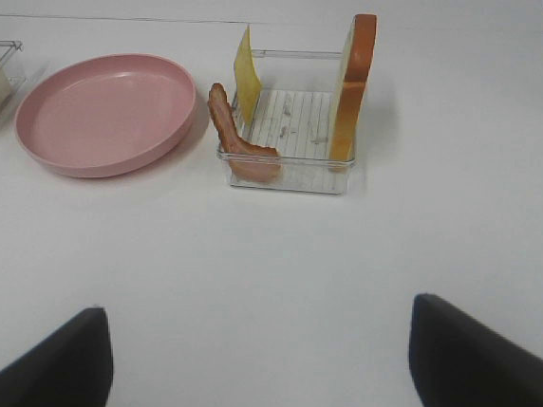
TCP to the pinched bacon strip at (264, 173) along tool axis (cm) = 34.7
the pinched bacon strip at (264, 173) side relative to gripper (left/right) = right
